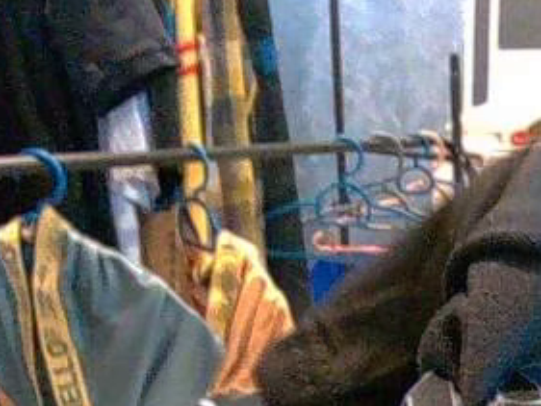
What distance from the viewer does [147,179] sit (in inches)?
39.29

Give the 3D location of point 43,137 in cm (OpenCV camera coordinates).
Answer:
(-24.4, -6.9, 92.1)

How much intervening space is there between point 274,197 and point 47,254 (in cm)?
37.1

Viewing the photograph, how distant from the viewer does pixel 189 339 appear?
80.6 centimetres

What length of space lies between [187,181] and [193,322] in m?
0.24

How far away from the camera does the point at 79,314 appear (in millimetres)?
811

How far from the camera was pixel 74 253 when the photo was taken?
0.81 m

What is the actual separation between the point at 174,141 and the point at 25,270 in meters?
0.25

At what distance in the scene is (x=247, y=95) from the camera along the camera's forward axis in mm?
1050

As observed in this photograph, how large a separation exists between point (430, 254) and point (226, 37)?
2.989ft

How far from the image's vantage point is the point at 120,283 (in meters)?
0.81

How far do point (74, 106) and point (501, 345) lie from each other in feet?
2.94

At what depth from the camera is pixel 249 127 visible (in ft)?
3.46

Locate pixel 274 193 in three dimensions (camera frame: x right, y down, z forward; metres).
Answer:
(0.008, -0.012, 1.104)

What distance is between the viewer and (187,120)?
0.98 metres

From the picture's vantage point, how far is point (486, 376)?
87 mm

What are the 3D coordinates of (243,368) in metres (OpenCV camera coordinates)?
(-0.030, 0.185, 0.875)
